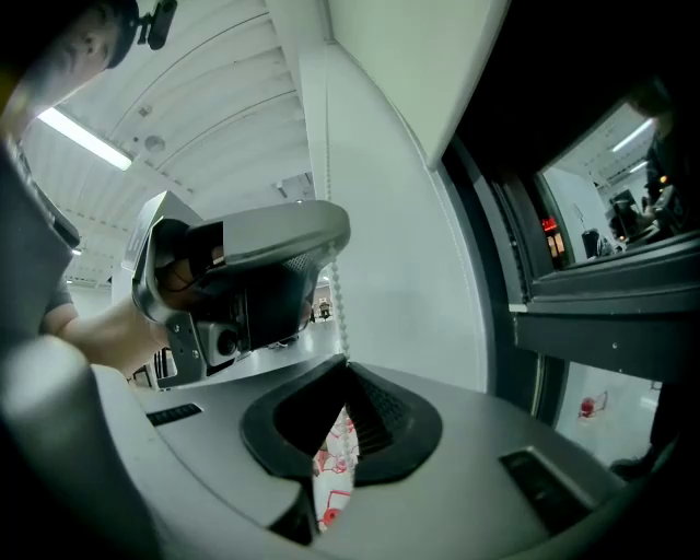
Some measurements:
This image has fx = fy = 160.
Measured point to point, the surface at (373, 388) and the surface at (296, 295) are 9 centimetres apart.
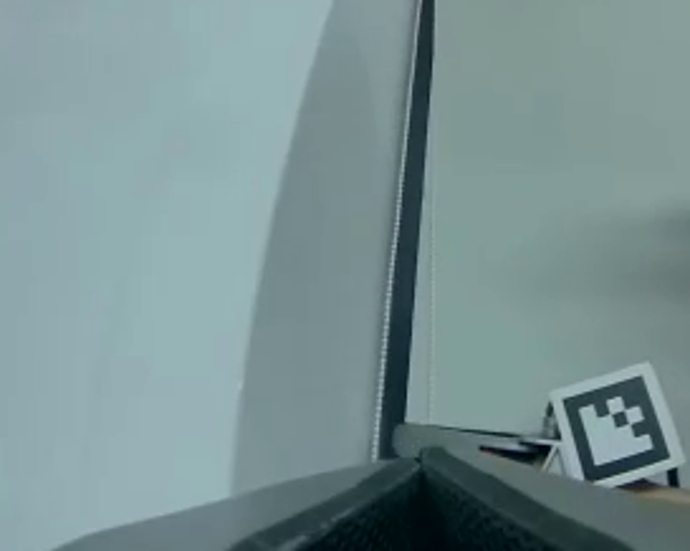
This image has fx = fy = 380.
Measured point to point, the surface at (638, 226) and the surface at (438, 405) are 27 centimetres apart.
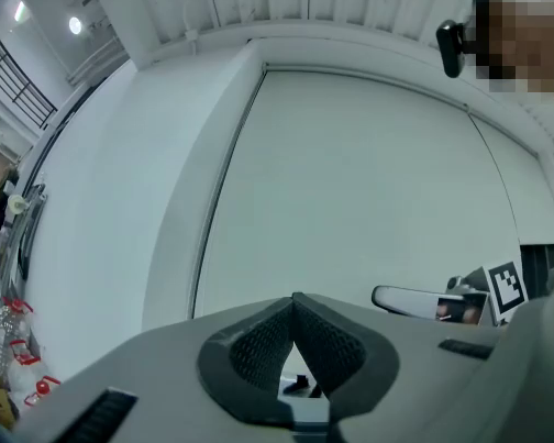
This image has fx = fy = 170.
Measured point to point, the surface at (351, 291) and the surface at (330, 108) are 85 centimetres apart.
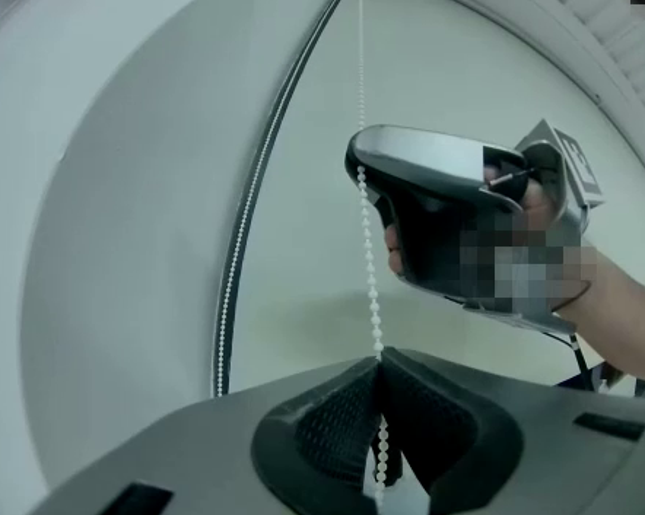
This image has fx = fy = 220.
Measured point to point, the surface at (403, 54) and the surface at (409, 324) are 55 centimetres apart.
